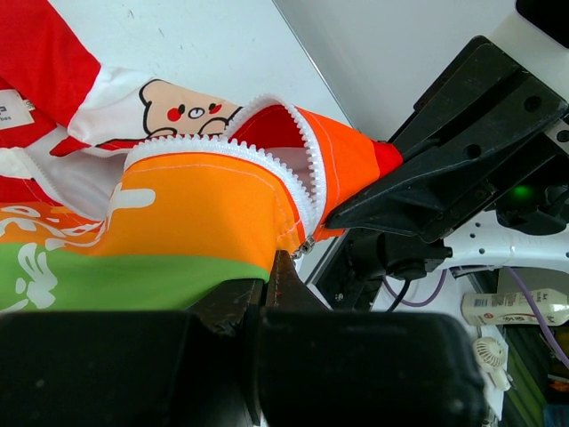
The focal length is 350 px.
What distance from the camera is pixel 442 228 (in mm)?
216

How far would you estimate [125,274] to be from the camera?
0.11 meters

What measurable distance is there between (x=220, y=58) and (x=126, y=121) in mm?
225

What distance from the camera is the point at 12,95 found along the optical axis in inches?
11.87

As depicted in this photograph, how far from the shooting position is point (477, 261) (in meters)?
0.44

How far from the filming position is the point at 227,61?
0.50 meters

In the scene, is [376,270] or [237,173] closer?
[237,173]

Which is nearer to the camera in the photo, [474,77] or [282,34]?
[474,77]

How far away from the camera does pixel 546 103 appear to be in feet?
0.54

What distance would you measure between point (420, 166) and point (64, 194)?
29.7 centimetres

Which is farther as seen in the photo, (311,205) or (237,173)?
(311,205)

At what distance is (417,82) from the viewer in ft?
2.11

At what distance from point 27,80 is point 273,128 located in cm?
26.2

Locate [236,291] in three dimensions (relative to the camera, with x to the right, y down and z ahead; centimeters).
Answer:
(-1.3, 2.0, 9.4)

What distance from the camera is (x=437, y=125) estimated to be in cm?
18.2

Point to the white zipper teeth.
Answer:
(213, 148)

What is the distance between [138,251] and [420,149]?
145 mm

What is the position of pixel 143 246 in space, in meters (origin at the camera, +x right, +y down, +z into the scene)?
(-0.046, 0.010, 0.113)
